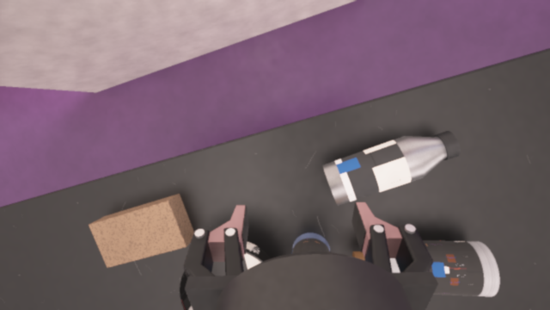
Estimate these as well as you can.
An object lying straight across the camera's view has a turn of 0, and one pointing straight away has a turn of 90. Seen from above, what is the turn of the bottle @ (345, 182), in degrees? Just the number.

22

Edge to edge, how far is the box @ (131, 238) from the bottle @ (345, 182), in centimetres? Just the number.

20.2

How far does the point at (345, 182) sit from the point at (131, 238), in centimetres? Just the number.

29.4

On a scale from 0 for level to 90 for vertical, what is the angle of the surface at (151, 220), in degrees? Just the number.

0

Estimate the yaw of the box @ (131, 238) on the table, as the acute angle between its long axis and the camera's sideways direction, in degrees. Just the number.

18

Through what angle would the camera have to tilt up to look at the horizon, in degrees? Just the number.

78

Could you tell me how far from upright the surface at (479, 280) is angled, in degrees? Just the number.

84

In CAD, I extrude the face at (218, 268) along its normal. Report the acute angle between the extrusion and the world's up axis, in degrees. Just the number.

0

